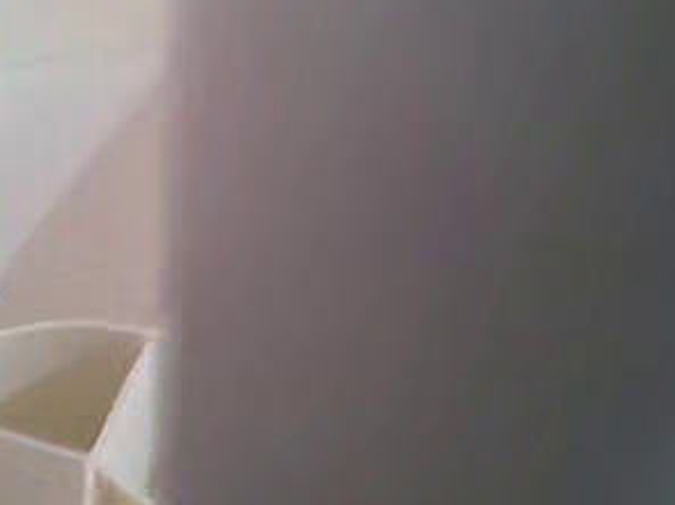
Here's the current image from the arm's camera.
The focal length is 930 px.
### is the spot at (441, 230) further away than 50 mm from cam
Yes.

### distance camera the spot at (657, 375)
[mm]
80

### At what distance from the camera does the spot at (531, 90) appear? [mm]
78

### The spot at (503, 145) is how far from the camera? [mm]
80

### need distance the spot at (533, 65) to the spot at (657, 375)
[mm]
27

